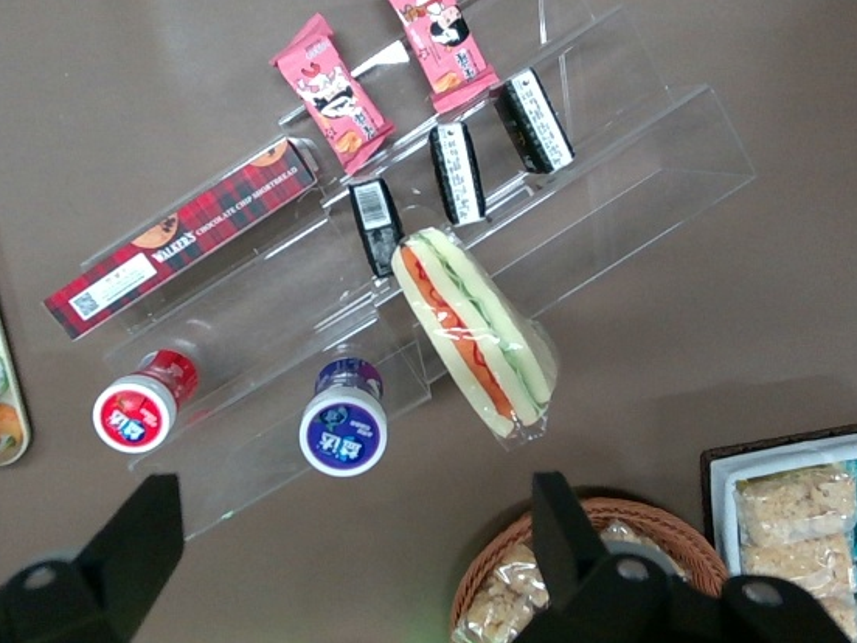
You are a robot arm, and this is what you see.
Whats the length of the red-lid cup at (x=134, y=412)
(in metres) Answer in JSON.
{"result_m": 0.092}
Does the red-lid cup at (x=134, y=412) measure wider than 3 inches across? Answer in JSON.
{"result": false}
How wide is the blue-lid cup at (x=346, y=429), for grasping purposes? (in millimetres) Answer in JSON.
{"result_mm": 51}
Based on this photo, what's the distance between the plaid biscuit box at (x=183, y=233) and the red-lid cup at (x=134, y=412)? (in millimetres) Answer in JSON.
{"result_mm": 137}
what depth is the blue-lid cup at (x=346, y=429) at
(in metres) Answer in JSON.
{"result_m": 0.367}
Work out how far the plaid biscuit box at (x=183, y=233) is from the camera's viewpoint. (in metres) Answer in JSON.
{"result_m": 0.463}
